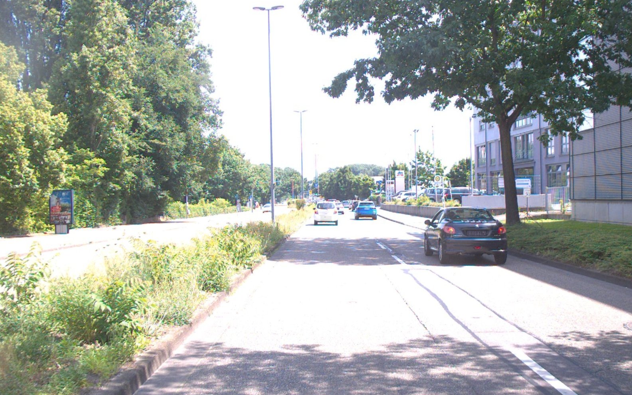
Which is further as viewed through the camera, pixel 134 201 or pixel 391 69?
pixel 134 201

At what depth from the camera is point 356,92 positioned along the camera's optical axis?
22411 mm

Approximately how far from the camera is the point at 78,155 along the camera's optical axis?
41.6 m

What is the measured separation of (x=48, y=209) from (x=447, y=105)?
24.4m

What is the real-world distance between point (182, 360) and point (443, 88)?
15.2 meters

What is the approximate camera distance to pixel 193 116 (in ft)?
195

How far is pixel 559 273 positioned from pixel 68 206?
30086mm

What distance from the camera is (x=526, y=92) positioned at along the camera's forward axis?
18.8 meters

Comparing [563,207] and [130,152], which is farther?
[130,152]

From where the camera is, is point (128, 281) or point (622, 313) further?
point (622, 313)

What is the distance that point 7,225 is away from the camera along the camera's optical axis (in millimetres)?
34815

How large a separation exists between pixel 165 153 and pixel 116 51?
10821mm

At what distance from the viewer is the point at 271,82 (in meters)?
31.1

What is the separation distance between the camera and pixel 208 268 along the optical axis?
1014 centimetres

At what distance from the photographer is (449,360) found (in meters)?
6.29

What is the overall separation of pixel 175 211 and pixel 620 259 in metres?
59.4

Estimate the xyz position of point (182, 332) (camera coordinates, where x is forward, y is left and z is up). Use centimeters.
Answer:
(707, 145, -139)

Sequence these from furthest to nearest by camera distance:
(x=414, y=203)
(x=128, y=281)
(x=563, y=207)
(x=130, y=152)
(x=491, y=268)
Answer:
1. (x=414, y=203)
2. (x=130, y=152)
3. (x=563, y=207)
4. (x=491, y=268)
5. (x=128, y=281)

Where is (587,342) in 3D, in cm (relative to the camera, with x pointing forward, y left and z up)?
(689, -295, -151)

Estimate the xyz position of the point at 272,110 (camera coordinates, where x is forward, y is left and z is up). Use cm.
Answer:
(3102, 209, 397)

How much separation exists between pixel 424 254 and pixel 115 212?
113ft

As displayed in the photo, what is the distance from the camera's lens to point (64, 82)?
44364mm

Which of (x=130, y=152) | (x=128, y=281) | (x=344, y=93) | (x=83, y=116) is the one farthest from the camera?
(x=130, y=152)
